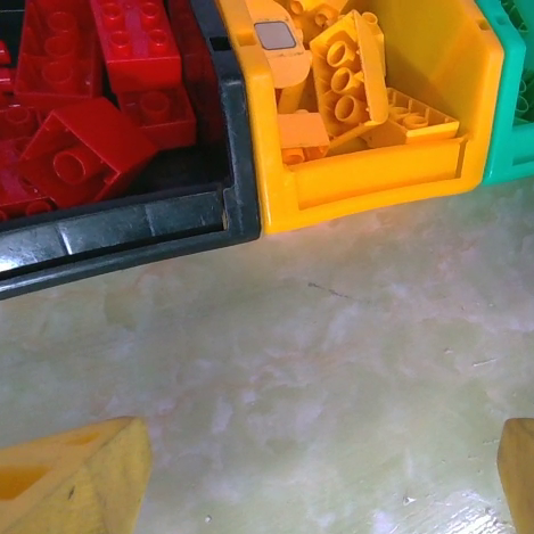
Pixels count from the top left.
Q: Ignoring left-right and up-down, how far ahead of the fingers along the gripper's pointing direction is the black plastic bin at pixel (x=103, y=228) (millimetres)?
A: 86 mm
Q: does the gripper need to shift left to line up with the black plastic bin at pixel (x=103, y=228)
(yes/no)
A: yes
